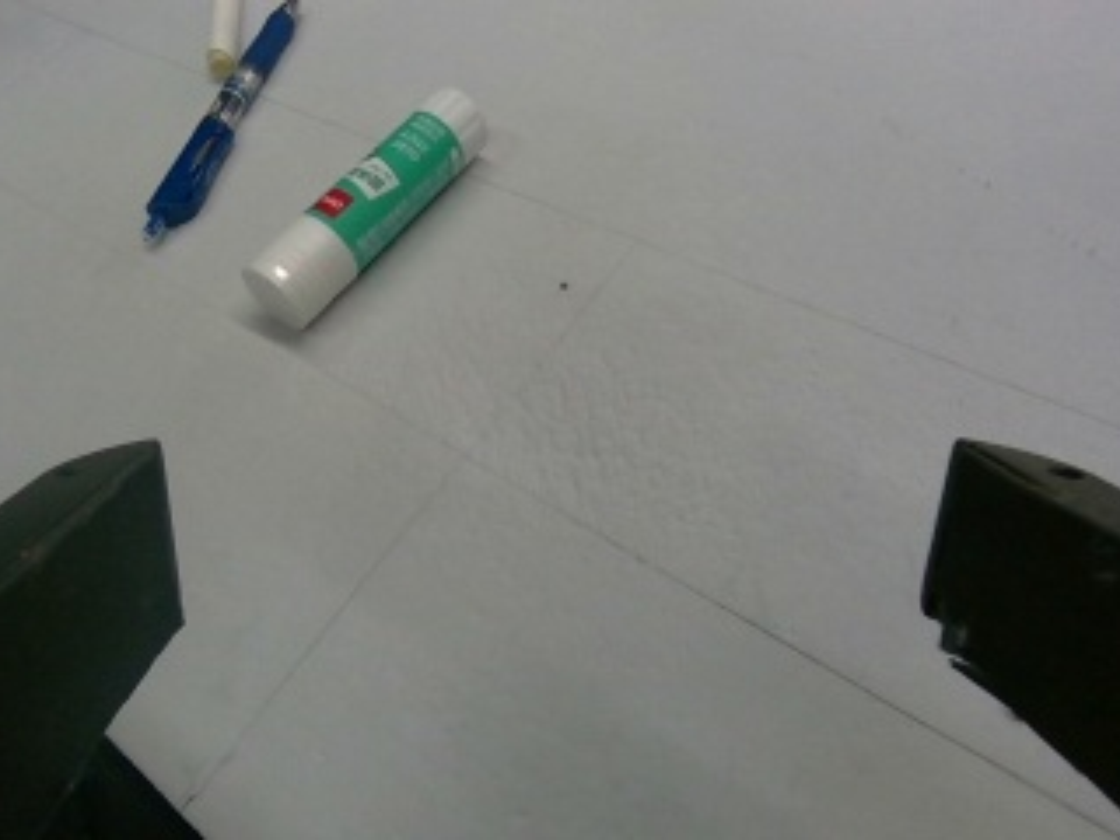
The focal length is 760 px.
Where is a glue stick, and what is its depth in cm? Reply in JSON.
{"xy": [358, 218], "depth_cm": 23.5}
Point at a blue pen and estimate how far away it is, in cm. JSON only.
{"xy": [173, 208], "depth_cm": 27.5}
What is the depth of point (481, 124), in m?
0.260
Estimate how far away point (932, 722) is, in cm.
15.9
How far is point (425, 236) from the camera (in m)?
0.258
